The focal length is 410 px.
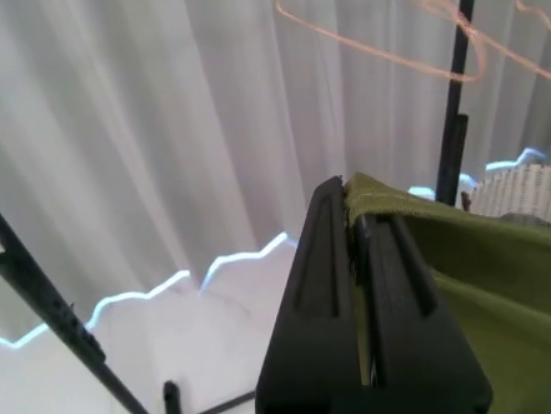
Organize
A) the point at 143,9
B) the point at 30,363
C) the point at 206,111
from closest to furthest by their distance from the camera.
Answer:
the point at 143,9
the point at 206,111
the point at 30,363

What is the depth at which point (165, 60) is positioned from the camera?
105.6 centimetres

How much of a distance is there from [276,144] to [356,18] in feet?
1.419

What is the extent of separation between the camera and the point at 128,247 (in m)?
1.343

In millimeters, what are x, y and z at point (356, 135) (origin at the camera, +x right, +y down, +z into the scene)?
(273, -237, 1339)

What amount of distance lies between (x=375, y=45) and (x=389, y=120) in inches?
10.47

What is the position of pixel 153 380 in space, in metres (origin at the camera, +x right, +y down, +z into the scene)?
(-0.350, 0.503, 1.212)

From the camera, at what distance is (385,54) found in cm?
120.2

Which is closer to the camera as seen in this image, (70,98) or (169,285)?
(70,98)

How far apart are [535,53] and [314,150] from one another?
2.859ft

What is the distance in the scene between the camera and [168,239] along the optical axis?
1.355 metres

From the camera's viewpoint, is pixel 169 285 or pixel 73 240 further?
pixel 169 285

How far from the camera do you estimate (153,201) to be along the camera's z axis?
126.2 centimetres

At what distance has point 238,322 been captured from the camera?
1321mm

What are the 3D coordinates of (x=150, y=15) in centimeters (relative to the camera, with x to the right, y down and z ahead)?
(-29.4, -45.4, 98.5)

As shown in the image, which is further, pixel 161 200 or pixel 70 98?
pixel 161 200

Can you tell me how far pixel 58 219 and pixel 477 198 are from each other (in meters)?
1.168

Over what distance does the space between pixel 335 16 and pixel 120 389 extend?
1018 mm

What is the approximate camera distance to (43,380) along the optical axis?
49.99 inches

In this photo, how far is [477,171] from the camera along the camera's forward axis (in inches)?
63.51

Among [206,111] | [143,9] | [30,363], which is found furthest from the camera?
[30,363]

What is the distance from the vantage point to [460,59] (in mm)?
601

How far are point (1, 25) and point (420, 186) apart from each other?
1.397m
